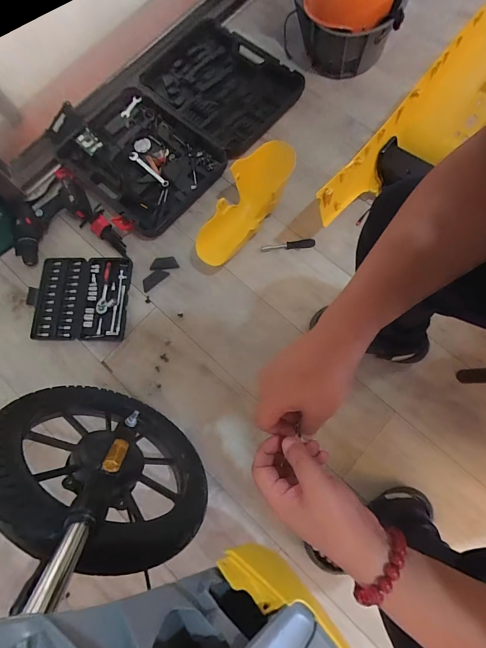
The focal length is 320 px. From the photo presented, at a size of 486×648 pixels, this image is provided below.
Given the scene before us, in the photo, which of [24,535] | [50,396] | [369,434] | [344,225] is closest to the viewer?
[24,535]

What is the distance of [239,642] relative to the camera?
318 mm

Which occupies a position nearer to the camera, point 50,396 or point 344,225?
point 50,396

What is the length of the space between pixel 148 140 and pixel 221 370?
0.688 metres

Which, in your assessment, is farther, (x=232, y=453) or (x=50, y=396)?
(x=232, y=453)

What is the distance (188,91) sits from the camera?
947 millimetres

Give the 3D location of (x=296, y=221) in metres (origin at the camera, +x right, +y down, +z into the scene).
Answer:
(0.142, -0.271, 0.861)

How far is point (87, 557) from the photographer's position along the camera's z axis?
0.407 m

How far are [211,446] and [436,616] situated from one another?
1.902ft

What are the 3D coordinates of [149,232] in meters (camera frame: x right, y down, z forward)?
(-0.251, -0.245, 0.868)

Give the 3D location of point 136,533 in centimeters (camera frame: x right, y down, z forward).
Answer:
(-15.0, 29.6, 45.9)

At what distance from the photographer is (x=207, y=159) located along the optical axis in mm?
934

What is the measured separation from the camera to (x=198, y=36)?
994 millimetres

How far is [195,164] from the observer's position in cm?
91.9

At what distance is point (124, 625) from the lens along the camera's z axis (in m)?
0.256

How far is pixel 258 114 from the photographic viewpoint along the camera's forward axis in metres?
0.928

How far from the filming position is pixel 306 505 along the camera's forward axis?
10.72 inches

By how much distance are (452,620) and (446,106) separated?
99.6 centimetres

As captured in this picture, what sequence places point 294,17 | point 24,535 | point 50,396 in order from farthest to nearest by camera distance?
1. point 294,17
2. point 50,396
3. point 24,535

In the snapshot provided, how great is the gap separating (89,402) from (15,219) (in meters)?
0.562

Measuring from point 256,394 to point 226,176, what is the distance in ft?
1.998

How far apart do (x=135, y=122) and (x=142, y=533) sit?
1.010 m

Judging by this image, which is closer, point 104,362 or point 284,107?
point 104,362
